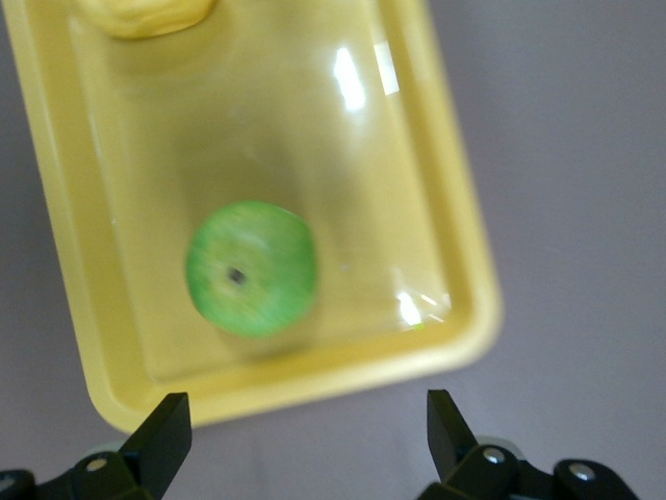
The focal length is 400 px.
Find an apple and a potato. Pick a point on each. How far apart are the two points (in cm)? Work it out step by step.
Apple: at (252, 269), depth ≈ 20.7 cm
Potato: at (146, 16), depth ≈ 26.6 cm
Difference in the image plane ≈ 18.6 cm
Depth difference = 26.6 - 20.7 = 5.9 cm
Distance = sqrt(difference in the image plane^2 + depth difference^2) = sqrt(18.6^2 + 5.9^2) = 19.5 cm
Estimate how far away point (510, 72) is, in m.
0.278
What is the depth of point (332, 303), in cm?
27.4
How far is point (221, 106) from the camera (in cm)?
28.4
